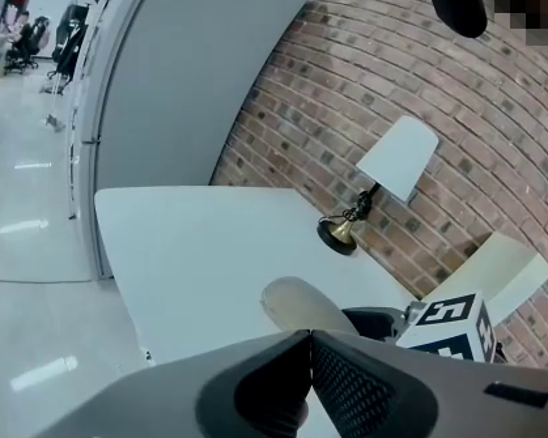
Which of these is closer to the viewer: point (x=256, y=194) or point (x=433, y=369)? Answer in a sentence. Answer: Of point (x=433, y=369) and point (x=256, y=194), the one nearer the lens is point (x=433, y=369).
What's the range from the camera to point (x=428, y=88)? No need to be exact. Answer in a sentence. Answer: The depth of point (x=428, y=88) is 0.42 metres.
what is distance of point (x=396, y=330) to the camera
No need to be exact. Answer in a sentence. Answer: The scene depth at point (x=396, y=330) is 0.18 metres.
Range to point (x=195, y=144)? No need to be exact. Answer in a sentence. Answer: Along the camera's viewing axis, point (x=195, y=144) is 0.78 metres out.
